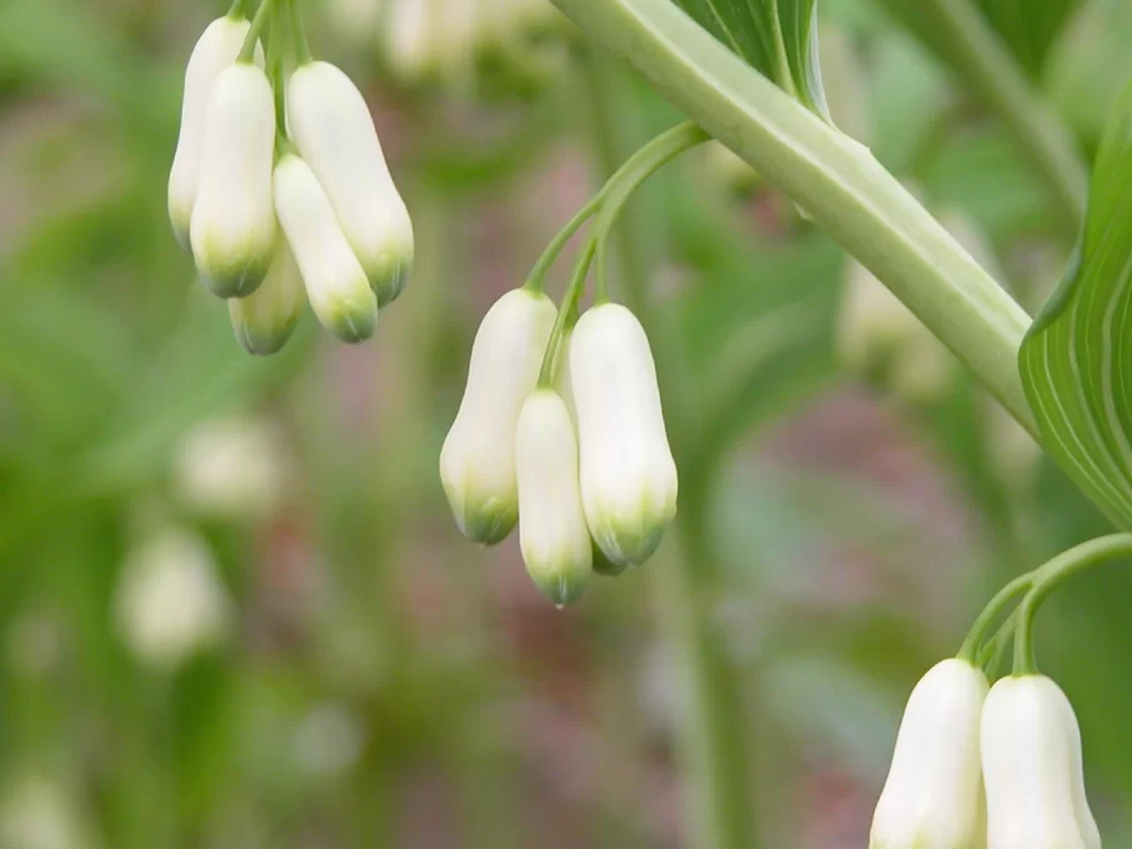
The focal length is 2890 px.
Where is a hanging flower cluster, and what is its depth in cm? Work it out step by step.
Pixel: (567, 418)
Endpoints: (545, 594), (644, 148)
Span in the image = √((644 − 545)² + (594 − 148)²) = 457 px
True span ≈ 2.8 cm
Distance from the camera = focal length × true span / span in the image = 2890 × 2.8 / 457 = 17.7 cm
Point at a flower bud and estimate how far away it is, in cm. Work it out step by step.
Pixel: (620, 434)
Endpoints: (605, 303), (637, 564)
Span in the image = √((637 − 605)² + (564 − 303)²) = 263 px
True span ≈ 1.6 cm
Distance from the camera = focal length × true span / span in the image = 2890 × 1.6 / 263 = 17.6 cm
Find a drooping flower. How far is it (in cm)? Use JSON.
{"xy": [930, 790], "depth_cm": 17.2}
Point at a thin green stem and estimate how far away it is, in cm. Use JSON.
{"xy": [987, 65], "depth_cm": 28.4}
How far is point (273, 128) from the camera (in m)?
0.180
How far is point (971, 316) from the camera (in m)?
0.179
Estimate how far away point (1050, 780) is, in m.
0.171
